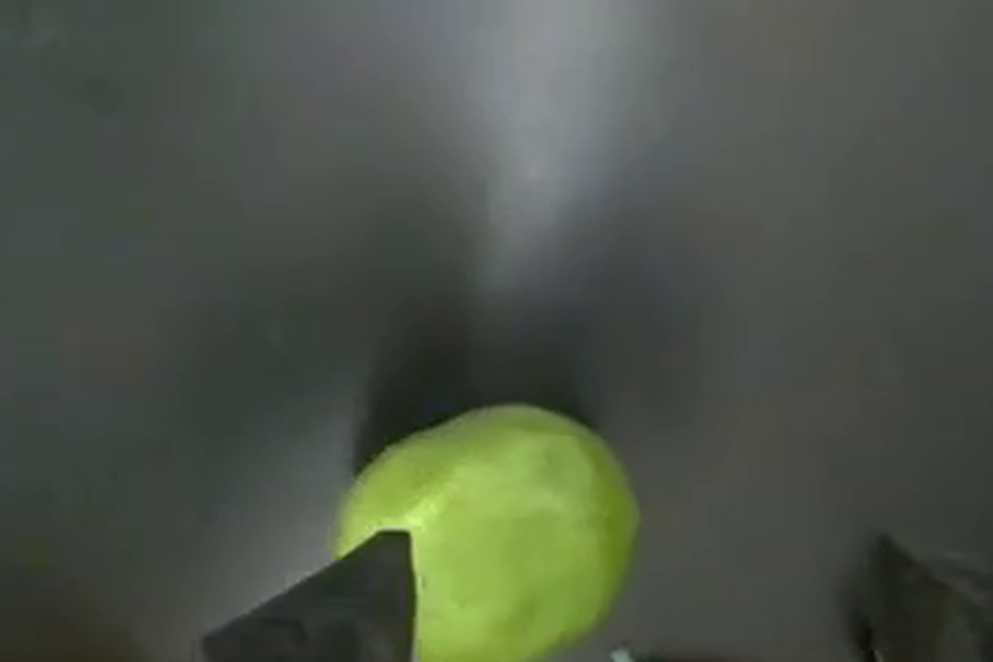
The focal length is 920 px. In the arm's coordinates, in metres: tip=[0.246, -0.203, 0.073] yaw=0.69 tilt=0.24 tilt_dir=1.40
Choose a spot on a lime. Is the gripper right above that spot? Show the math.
Lime: at (490, 530)
Going straight down, the gripper lands at: (584, 483)
Gap right in the image ~ -0.016 m
Gap up in the image ~ -0.006 m
Image right, in the arm's axes = (cos(yaw), sin(yaw)) = (cos(0.69), sin(0.69)) = (0.771, 0.637)
Image up, in the arm's axes = (-sin(yaw), cos(yaw)) = (-0.637, 0.771)
Move = gap right * image right + gap up * image up = -0.016 * (0.771, 0.637) + (-0.006) * (-0.637, 0.771) = (-0.009, -0.015) m
Goal = tip + move = (0.246, -0.203) + (-0.009, -0.015) = (0.237, -0.218) m
Length of the move = sqrt((-0.009)**2 + (-0.015)**2) = 0.017 m
Lined up (within 0.02 m)? 0.017 < 0.02, so yes
